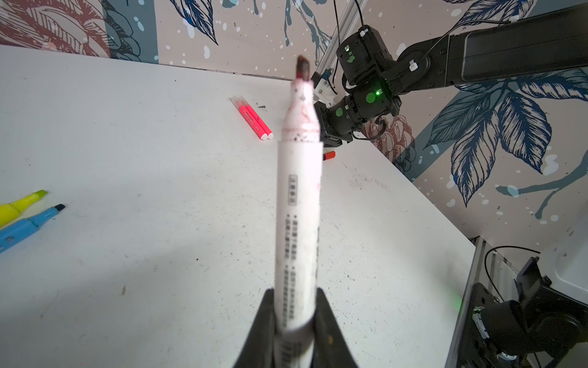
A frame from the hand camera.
Measured from the camera, the white table at (126, 159) is 28.2 cm away.
The camera sees the white pen at (299, 207) at a depth of 6.3 cm.
From where the picture was taken, pixel (265, 122) is about 48.7 cm away.
Depth comparison of pixel (199, 22) and pixel (254, 202): the farther is pixel (199, 22).
